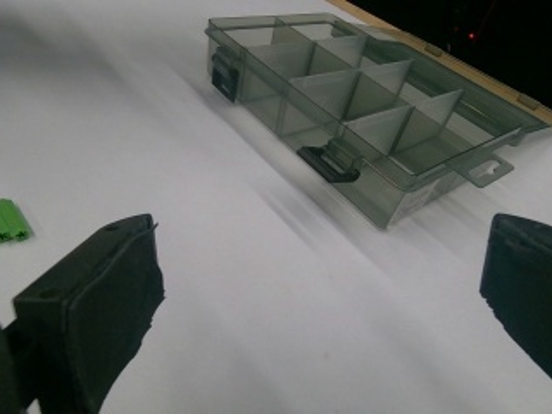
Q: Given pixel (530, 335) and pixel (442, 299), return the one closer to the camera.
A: Pixel (530, 335)
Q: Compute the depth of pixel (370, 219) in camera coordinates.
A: Approx. 8.4 inches
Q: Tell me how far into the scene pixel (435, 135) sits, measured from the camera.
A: Approx. 9.2 inches
